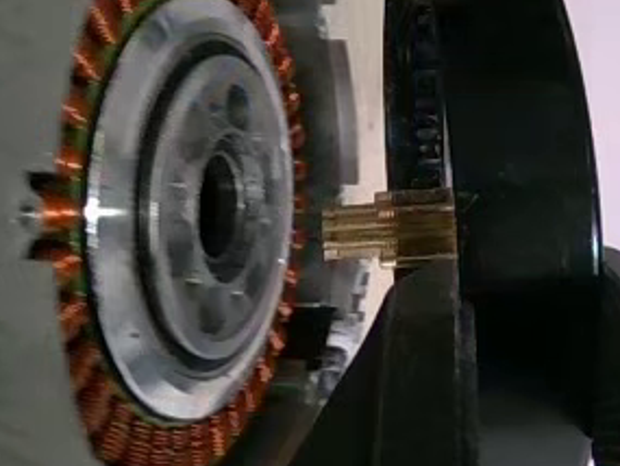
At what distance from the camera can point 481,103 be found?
3.43 inches

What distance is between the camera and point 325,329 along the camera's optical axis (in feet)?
0.545

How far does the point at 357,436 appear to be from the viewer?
0.067 metres

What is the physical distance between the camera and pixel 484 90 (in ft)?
0.287

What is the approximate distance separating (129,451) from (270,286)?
0.038 metres

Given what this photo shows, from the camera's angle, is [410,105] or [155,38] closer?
[155,38]

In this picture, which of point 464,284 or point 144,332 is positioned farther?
point 144,332

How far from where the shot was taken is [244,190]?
139 mm

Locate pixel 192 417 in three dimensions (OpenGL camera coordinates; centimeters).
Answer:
(-1.6, -2.7, -12.8)

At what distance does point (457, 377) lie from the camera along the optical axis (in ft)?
0.224

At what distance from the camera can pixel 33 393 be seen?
0.321 ft

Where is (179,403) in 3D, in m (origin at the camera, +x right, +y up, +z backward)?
(-0.018, -0.024, -0.124)

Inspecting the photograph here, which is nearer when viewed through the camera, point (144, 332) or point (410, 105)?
point (144, 332)

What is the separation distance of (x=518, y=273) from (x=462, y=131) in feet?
0.051

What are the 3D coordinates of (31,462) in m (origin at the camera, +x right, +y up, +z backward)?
(-0.031, -0.026, -0.103)

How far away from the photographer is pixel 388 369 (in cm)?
7.1

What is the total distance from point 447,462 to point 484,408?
0.025 meters

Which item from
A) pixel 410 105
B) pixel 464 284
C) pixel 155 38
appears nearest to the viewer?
pixel 464 284

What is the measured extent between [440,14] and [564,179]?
0.078ft

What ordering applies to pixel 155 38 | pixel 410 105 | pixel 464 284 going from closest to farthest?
1. pixel 464 284
2. pixel 155 38
3. pixel 410 105

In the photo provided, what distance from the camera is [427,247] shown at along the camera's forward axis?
0.347 ft

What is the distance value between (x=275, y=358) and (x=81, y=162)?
68mm

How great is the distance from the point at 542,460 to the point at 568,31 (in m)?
0.046
